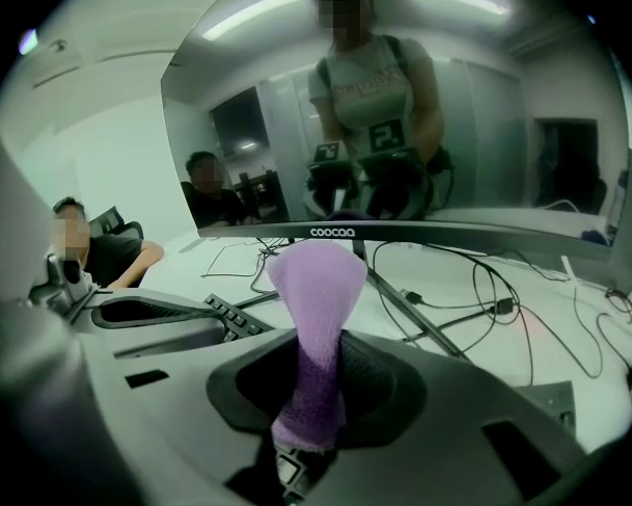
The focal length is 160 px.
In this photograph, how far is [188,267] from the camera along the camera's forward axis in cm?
43.6

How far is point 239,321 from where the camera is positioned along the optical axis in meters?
0.165

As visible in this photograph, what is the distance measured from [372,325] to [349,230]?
4.28 inches

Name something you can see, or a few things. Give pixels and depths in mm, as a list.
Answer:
- purple cloth (314, 299): 99 mm

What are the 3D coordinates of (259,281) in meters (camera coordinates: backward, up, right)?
(-0.295, -0.055, -0.110)

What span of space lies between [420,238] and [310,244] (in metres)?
0.085

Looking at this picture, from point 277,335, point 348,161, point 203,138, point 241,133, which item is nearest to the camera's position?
point 277,335

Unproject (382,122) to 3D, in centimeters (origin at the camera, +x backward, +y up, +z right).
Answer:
(-8.4, 9.0, 4.5)

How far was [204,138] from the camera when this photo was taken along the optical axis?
0.161 m

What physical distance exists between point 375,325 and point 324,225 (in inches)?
4.75

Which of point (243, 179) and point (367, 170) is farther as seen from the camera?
point (243, 179)

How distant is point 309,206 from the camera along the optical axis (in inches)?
5.66

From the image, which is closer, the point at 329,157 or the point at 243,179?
the point at 329,157

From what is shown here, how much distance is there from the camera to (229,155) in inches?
6.17

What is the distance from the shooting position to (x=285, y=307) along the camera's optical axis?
0.213 m

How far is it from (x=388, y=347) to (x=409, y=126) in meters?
0.133

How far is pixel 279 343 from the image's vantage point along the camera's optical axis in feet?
0.255

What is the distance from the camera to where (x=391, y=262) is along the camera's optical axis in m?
0.262
